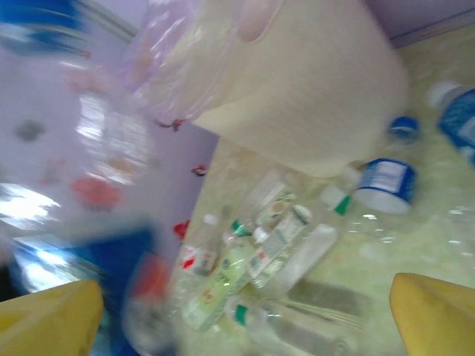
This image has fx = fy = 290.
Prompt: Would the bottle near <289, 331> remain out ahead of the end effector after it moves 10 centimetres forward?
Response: Yes.

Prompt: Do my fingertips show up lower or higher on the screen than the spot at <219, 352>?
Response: Higher.

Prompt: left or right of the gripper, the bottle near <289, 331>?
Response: Right.

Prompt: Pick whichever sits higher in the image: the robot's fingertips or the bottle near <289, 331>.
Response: The robot's fingertips.

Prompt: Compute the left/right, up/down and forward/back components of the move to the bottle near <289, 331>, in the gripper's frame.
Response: Right: 6.8 centimetres, down: 29.2 centimetres, forward: 20.6 centimetres.

